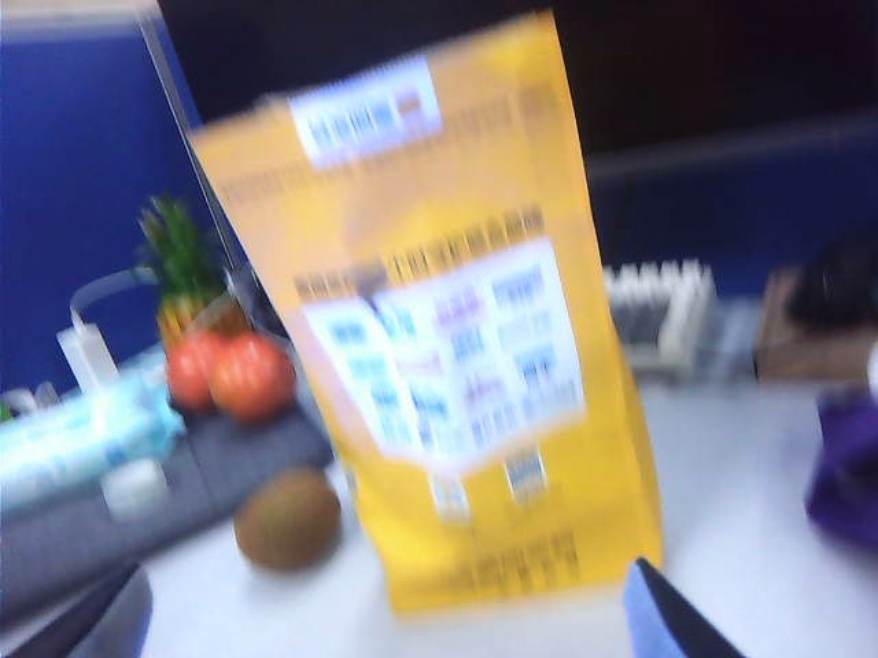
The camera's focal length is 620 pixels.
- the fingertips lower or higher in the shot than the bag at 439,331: lower
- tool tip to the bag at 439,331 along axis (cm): 16.4
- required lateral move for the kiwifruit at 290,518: left
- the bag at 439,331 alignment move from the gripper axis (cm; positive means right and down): (0.2, 5.9)
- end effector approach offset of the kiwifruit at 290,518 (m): 0.218
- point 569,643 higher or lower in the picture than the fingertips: lower
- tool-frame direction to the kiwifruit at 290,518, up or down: down
